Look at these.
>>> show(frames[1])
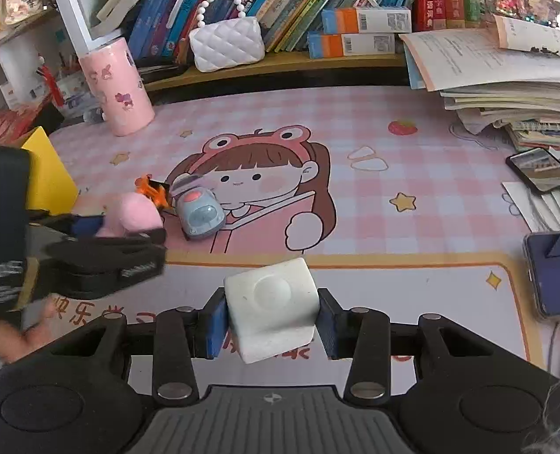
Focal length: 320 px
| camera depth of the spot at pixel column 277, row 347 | 13 cm |
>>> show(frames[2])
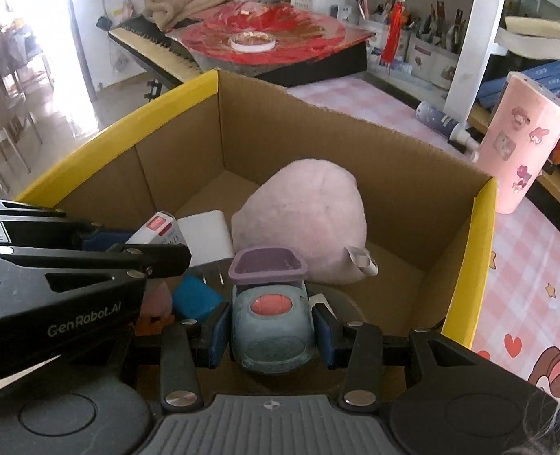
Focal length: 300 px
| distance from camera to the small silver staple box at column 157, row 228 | 16 cm |
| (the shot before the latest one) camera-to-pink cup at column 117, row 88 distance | 45 cm |
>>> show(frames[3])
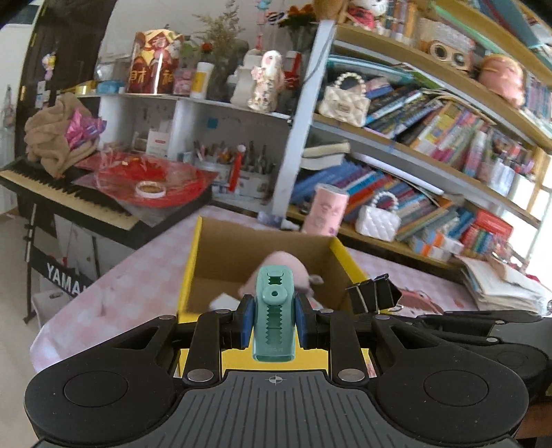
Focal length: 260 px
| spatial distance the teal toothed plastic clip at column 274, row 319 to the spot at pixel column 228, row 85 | 82 cm |
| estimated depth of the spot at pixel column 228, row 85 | 72 cm |
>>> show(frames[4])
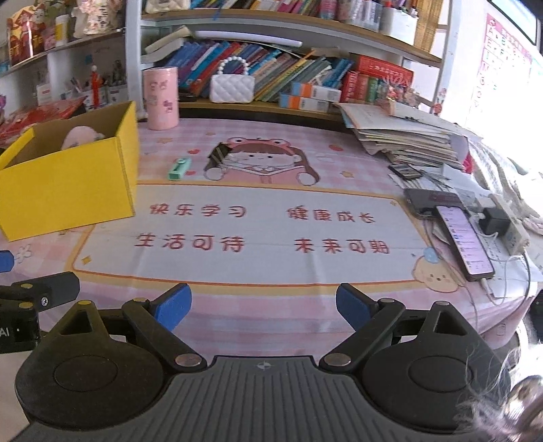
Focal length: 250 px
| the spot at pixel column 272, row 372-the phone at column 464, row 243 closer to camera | The spot at pixel column 272, row 372 |
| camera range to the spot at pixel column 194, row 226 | 32 cm |
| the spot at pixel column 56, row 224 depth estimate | 27 cm |
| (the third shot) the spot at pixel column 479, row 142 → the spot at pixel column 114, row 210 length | 105 cm |
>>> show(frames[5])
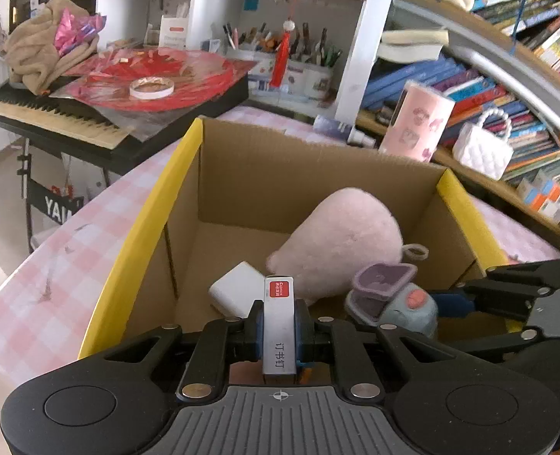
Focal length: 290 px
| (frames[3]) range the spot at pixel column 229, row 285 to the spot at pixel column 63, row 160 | 75 cm |
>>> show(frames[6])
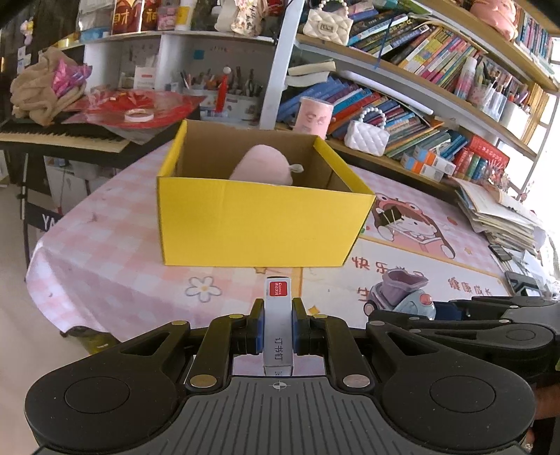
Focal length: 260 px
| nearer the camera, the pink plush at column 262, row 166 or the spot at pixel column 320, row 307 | The spot at pixel column 320, row 307 |
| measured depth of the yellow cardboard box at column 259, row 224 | 28 cm |
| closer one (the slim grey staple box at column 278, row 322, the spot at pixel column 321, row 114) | The slim grey staple box at column 278, row 322 |
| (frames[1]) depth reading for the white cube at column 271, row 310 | 12 cm |
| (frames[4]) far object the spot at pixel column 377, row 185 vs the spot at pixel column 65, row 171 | The spot at pixel column 377, row 185 |
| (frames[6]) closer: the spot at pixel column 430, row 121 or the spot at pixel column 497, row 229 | The spot at pixel column 497, row 229 |
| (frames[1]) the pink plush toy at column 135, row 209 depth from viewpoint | 24 cm |
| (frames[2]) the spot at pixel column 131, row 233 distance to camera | 15 cm |
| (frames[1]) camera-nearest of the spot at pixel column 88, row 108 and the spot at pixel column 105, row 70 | The spot at pixel column 105, row 70 |
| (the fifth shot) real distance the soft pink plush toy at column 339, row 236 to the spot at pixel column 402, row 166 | 10 cm |
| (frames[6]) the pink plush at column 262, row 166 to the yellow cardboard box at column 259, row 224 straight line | 12 cm |
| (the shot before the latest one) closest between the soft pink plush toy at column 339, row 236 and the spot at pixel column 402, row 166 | The soft pink plush toy at column 339, row 236 |
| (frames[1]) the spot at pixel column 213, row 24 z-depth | 48 cm |
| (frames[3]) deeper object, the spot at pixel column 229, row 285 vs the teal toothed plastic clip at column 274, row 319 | The spot at pixel column 229, row 285 |
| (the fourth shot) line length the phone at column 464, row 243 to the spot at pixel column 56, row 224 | 63 cm |
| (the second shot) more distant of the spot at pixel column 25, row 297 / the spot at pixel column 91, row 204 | The spot at pixel column 91, row 204 |
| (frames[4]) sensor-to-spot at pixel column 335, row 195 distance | 41 cm |
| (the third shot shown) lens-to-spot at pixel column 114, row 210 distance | 53 cm |
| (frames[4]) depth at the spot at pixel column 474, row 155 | 76 cm |
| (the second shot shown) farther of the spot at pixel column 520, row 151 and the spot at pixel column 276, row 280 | The spot at pixel column 520, row 151 |
